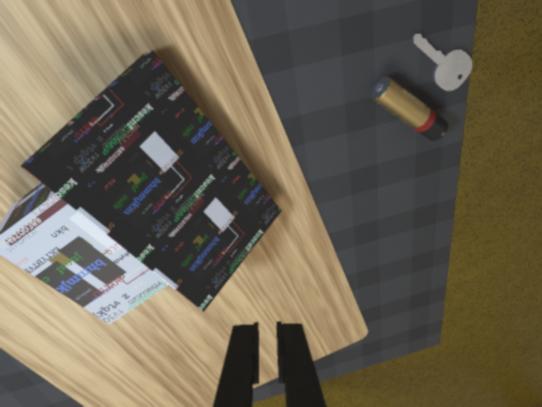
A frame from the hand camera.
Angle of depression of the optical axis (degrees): 55 deg
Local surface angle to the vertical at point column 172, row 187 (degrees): 59 deg
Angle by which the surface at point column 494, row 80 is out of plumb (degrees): 90 deg
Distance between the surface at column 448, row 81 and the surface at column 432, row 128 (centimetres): 3.7 centimeters
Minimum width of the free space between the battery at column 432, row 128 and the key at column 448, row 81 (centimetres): 1.7 centimeters
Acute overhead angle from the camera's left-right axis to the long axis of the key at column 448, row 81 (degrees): 35 deg
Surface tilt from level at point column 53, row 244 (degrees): 0 deg
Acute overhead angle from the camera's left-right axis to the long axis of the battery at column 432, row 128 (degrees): 34 deg
